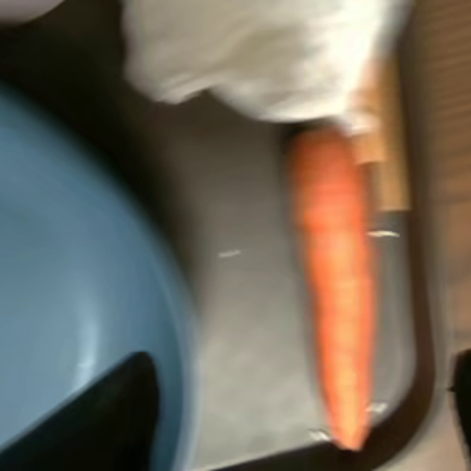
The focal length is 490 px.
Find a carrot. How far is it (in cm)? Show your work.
Position in the image: (325, 170)
Opposite edges: (314, 291), (373, 285)
Apparent span = sqrt((373 - 314)^2 + (291 - 285)^2) = 59 px
Actual span ≈ 2.3 cm
Depth = focal length * actual span / apparent span = 490 * 2.3 / 59 = 19.1 cm
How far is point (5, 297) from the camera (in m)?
0.182
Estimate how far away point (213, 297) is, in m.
0.199
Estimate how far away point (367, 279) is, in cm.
18.3
